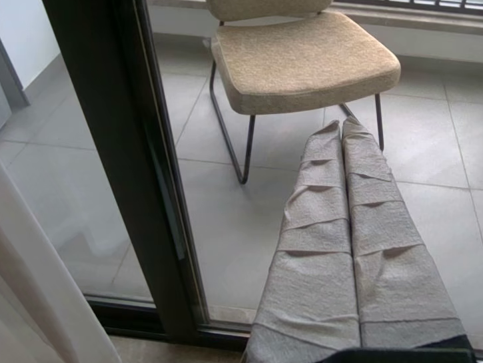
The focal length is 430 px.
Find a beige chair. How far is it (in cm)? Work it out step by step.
Location: (289, 27)
Endpoints: (210, 49), (376, 39)
Size in the image = sqrt((376 - 210)^2 + (49 - 39)^2) = 166 px
True size: about 62.2 cm
Distance from the camera = focal length * true size / size in the image = 430 * 62.2 / 166 = 161.1 cm
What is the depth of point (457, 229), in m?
1.47
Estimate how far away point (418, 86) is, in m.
2.07
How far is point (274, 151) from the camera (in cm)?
169.8
